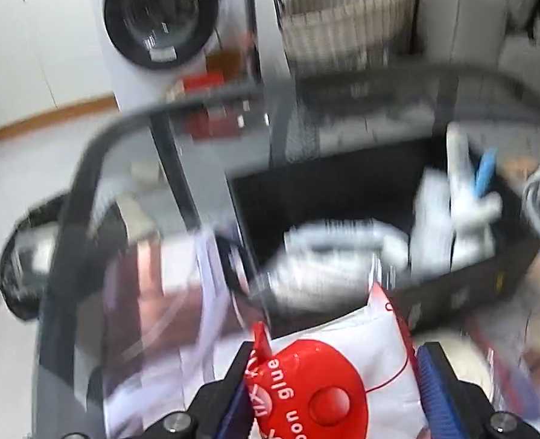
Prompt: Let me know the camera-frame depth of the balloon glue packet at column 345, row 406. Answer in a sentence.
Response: That's 3.6 inches.

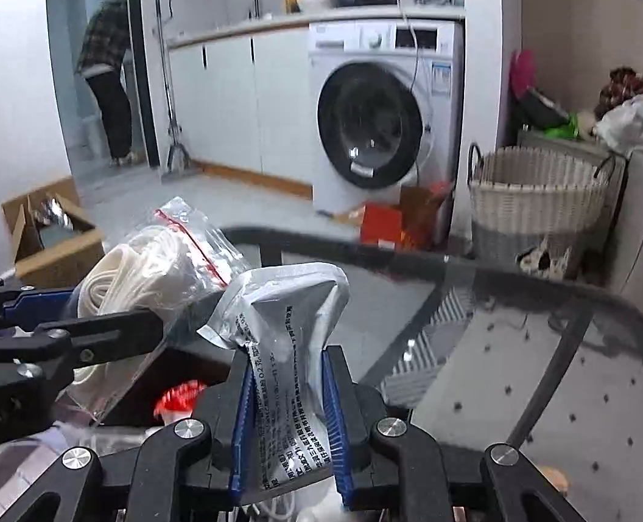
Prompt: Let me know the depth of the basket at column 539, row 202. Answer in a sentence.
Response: That's 33.6 inches.

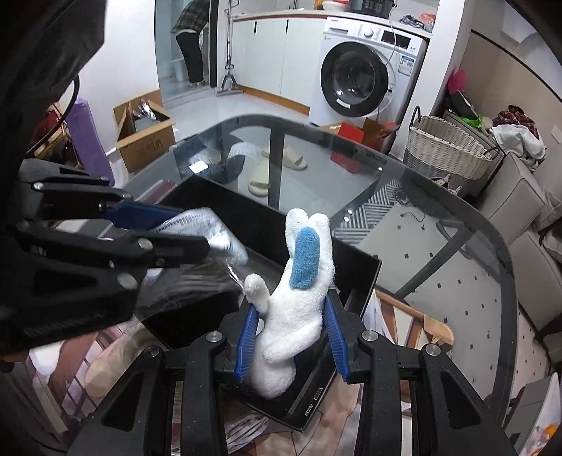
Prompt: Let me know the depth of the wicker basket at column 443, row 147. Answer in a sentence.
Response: That's 25.5 inches.

